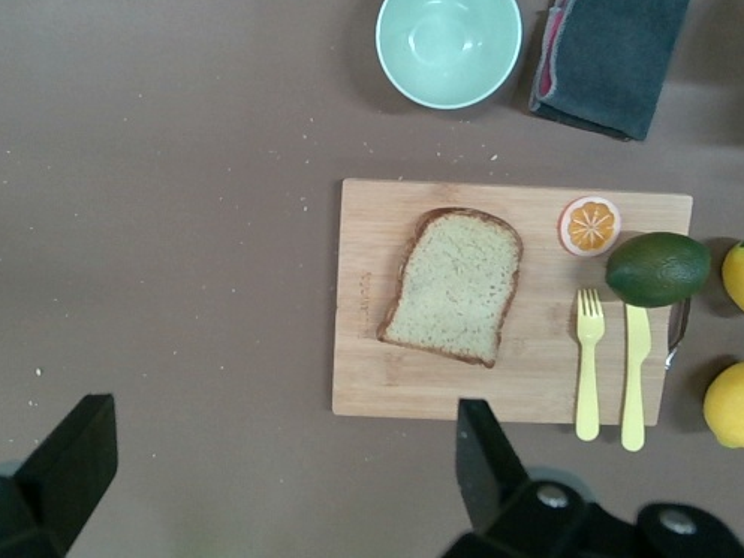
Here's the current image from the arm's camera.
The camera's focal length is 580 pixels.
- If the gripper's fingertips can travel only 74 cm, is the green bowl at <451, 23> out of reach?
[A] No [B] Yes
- A
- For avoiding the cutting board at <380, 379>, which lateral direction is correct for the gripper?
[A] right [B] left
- B
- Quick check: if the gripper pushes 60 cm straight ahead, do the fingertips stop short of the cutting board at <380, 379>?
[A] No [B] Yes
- A
